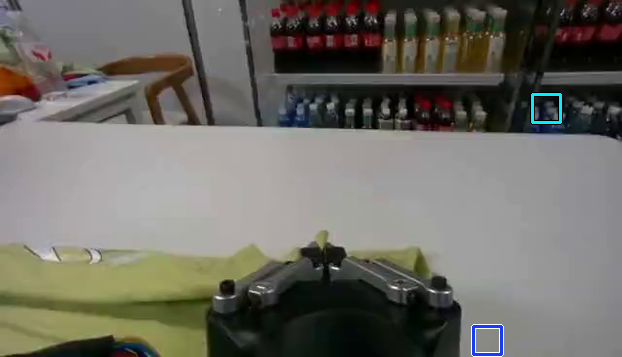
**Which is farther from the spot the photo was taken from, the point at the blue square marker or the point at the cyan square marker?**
the point at the cyan square marker

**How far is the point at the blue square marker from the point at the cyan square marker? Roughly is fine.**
It comes to 133 cm.

